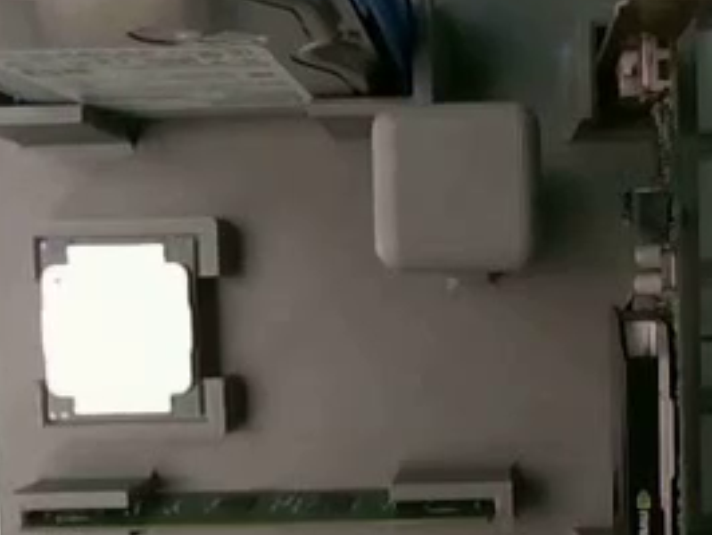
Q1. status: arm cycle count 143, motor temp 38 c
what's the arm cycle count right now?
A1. 143 cycles

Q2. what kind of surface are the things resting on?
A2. a flat grey surface

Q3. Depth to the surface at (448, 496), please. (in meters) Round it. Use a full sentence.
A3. In this image, the depth of the surface at (448, 496) is roughly 0.30 meters.

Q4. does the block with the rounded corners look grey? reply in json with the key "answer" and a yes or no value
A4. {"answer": "yes"}

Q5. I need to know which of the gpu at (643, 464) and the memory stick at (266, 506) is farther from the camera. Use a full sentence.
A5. From the camera's viewpoint, the farther of the gpu at (643, 464) and the memory stick at (266, 506) is the memory stick.

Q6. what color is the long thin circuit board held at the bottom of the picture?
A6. green

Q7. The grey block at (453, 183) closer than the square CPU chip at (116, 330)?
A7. yes

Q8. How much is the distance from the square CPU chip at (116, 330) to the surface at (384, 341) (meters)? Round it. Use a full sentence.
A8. A string stretched from the square CPU chip at (116, 330) to the surface at (384, 341) would measure 0.08 meters.

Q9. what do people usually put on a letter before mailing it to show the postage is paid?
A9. a stamp

